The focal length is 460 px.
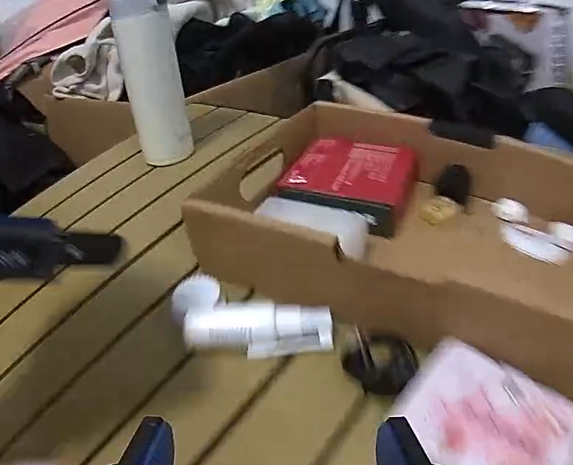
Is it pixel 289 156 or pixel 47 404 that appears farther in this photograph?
pixel 289 156

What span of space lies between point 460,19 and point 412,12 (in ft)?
0.290

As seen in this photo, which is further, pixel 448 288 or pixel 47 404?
pixel 47 404

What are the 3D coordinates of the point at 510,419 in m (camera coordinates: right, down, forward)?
(0.125, 0.098, 0.212)

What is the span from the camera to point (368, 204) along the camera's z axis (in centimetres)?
35.8

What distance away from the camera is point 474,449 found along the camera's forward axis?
8.09 inches

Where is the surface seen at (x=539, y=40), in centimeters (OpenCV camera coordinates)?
(47.2, -38.5, 71.3)

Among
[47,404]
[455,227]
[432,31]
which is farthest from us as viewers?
[432,31]

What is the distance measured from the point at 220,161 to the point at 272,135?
122 mm

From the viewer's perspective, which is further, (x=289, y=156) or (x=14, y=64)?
(x=14, y=64)

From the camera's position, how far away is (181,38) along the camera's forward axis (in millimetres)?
716

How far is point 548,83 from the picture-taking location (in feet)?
2.444

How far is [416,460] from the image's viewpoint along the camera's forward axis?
0.295 ft

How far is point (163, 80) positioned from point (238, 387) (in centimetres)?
34.6

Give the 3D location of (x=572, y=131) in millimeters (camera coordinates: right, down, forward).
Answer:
(452, -181, 611)

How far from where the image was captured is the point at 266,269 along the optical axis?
0.317 meters

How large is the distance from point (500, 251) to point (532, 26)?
61.6 cm

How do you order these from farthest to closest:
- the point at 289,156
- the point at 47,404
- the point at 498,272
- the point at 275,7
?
1. the point at 275,7
2. the point at 289,156
3. the point at 498,272
4. the point at 47,404

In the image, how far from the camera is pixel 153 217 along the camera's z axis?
43.6 cm

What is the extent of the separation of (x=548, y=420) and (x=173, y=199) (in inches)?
15.25

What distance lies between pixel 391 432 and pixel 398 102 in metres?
0.594

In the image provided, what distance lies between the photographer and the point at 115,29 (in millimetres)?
426

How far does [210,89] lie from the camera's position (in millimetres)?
705
